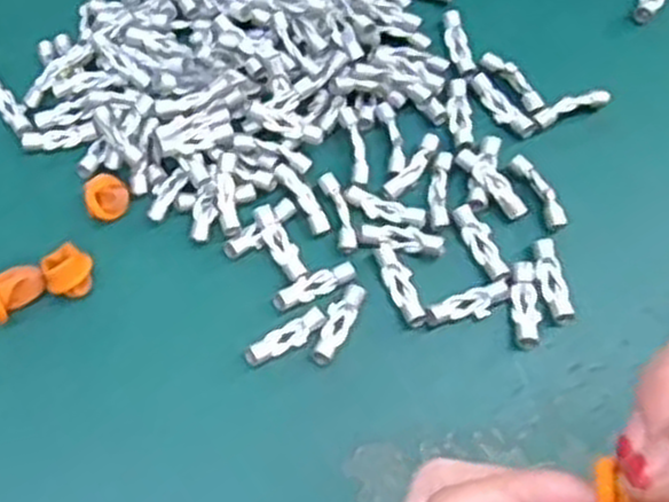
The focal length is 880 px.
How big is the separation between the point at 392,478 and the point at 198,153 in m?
0.154

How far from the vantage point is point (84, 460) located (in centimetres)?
34.2

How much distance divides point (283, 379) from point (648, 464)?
0.584ft

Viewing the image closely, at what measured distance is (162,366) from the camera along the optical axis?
35.4cm

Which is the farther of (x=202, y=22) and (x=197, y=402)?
(x=202, y=22)

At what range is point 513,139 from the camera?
0.417 m

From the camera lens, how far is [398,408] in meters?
0.361

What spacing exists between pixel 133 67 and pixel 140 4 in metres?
0.035

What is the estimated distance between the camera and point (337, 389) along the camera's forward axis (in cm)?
35.9

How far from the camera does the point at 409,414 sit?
36.0 cm

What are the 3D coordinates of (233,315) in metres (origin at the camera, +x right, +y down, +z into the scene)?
(-0.042, 0.027, 0.364)

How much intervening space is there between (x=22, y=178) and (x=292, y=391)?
15.2 centimetres

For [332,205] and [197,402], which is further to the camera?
[332,205]

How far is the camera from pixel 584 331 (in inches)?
15.25

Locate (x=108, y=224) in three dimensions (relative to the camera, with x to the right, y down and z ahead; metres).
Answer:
(-0.098, -0.011, 0.371)

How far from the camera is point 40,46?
1.297 ft

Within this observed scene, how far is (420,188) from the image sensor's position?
0.399 meters

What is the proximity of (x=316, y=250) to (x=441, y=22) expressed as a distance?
136mm

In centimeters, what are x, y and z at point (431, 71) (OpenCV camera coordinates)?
(4.2, -8.2, 41.8)

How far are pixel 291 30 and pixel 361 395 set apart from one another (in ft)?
0.552
